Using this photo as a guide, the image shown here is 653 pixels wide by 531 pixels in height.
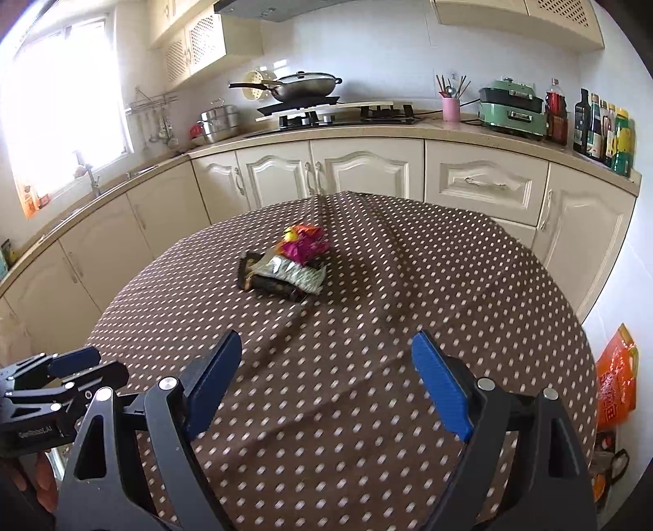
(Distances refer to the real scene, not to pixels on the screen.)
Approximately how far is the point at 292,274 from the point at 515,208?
2.426ft

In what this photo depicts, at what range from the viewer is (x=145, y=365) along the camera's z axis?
0.574 ft

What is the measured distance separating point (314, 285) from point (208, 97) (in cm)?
206.7

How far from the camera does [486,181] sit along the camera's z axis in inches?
24.03

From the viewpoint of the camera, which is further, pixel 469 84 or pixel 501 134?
pixel 469 84

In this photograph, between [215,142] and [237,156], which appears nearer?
[237,156]

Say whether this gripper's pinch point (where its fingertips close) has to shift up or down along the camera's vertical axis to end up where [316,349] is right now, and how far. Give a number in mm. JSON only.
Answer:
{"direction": "down", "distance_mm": 26}

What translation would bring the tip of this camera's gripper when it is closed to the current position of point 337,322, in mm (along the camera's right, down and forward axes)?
(9, 9, 74)

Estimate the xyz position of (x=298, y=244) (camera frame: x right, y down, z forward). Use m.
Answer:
(-0.026, -0.021, 0.242)

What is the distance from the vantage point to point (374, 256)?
0.27 m

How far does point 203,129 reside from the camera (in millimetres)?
1362

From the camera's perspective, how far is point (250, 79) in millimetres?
1270

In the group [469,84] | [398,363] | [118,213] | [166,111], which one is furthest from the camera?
[166,111]

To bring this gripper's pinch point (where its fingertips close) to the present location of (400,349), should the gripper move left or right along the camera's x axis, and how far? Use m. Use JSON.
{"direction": "right", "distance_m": 0.053}

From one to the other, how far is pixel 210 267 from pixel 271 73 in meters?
1.53

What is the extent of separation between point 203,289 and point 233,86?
1.02 m

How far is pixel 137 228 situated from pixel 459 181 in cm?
139.6

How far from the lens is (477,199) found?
65.8cm

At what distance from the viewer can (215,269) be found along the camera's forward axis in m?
0.29

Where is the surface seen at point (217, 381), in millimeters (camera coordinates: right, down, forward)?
(-41, 44, 82)

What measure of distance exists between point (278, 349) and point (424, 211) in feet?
0.92

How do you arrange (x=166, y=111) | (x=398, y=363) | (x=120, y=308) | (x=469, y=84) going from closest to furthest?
(x=398, y=363)
(x=120, y=308)
(x=469, y=84)
(x=166, y=111)

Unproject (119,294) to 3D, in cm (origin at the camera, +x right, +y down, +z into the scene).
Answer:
(-30.7, 4.3, 28.0)

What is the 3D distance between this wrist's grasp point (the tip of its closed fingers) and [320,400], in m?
0.05

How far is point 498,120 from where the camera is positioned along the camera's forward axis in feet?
1.87

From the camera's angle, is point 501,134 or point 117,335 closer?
point 117,335

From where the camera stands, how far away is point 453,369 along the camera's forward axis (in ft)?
0.26
